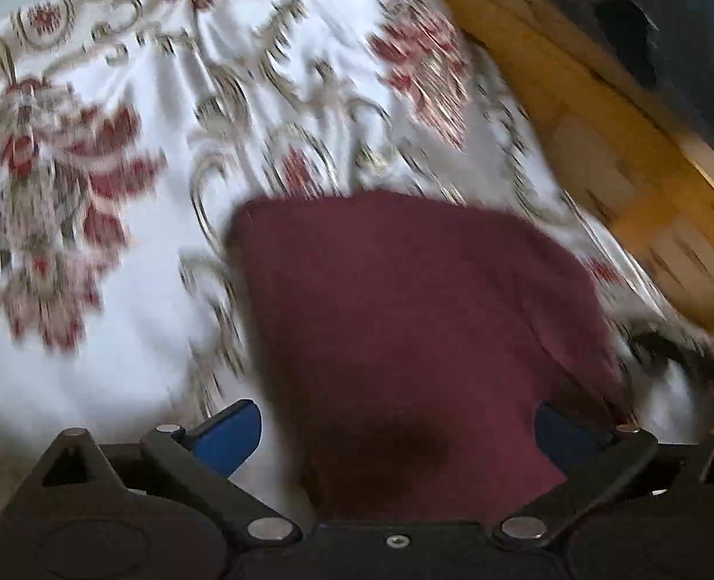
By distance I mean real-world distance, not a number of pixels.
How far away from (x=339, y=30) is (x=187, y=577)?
1.342ft

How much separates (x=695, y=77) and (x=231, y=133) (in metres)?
0.416

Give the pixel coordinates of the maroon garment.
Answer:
(422, 316)

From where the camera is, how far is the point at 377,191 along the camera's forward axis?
0.998 ft

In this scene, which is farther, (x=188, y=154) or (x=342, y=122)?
(x=342, y=122)

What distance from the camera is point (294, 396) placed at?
21.0cm

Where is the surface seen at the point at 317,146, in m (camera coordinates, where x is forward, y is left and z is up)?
(0.323, 0.032, 0.111)

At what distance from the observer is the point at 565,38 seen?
424 millimetres

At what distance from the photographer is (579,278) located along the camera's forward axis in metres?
0.276

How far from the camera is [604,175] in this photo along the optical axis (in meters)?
0.460

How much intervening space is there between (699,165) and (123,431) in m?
0.578

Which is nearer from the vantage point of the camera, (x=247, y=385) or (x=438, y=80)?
(x=247, y=385)

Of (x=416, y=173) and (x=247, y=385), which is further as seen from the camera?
(x=416, y=173)

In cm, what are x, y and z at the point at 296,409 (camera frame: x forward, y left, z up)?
(20.7, 3.1, -5.9)

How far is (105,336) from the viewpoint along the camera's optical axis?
19.3 cm

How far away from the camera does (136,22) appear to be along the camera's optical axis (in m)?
0.283

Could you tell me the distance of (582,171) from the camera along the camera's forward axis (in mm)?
477

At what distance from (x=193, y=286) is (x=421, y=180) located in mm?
201
